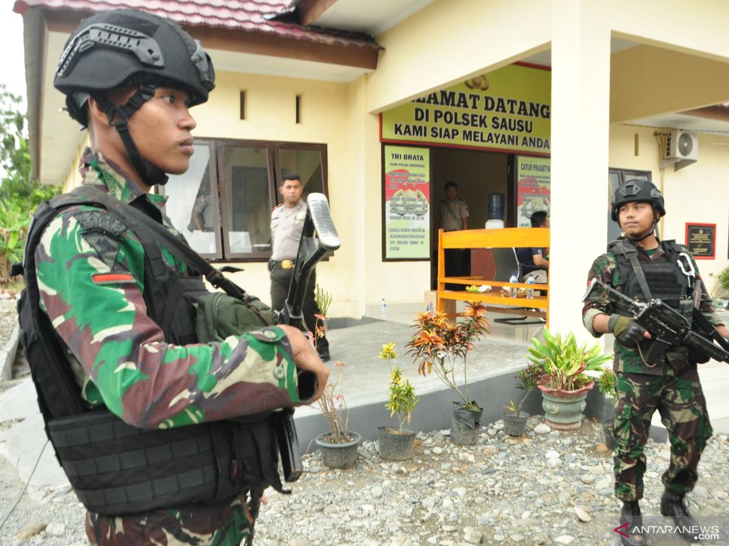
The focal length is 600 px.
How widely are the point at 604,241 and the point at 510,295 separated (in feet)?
4.90

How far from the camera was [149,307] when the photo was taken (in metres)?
1.11

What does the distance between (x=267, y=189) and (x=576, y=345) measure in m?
4.32

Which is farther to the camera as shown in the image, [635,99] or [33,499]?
[635,99]

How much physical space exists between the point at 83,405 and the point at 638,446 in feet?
8.76

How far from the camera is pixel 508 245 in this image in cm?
565

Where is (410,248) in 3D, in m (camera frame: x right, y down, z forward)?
(0.61, -0.33, 8.03)

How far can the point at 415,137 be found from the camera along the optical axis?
800 centimetres

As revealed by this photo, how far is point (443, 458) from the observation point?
403 cm

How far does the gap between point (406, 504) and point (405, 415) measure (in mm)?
827

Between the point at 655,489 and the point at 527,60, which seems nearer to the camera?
the point at 655,489

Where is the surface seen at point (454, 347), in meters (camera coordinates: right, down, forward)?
(0.66, 0.54, 4.37)

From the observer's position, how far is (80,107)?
3.95ft

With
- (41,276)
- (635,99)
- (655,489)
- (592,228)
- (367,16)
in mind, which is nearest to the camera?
(41,276)

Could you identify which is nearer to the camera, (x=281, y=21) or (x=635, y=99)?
(x=281, y=21)

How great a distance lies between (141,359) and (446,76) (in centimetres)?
574

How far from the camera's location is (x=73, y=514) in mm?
3214

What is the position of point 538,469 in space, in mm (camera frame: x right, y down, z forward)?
(1108, 1254, 3829)

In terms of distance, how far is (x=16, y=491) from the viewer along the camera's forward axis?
137 inches

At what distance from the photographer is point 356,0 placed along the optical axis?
254 inches

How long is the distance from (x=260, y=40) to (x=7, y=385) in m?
4.49

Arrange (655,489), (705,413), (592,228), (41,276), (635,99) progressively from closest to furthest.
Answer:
(41,276) → (705,413) → (655,489) → (592,228) → (635,99)

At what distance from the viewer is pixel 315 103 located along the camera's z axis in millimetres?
7753
